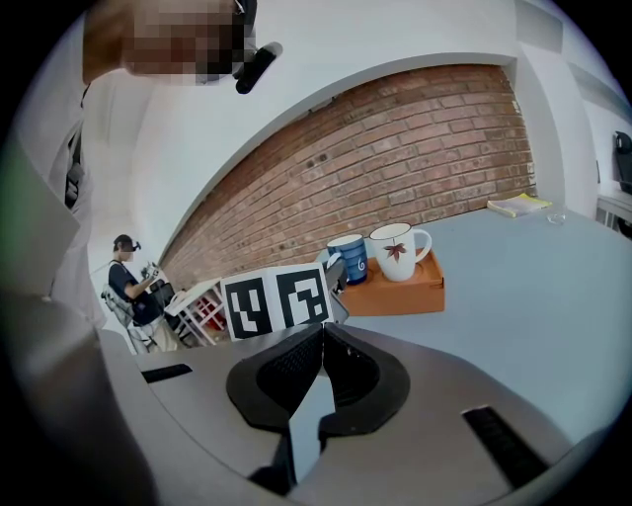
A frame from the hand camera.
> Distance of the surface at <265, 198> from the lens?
81.6 centimeters
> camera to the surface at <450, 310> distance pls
22.0 centimeters
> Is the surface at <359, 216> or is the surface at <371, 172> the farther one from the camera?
the surface at <359, 216>
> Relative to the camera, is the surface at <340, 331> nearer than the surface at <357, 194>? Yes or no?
yes
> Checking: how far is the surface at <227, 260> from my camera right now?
122.1 centimeters
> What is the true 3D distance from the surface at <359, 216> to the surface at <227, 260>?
119.1 centimeters
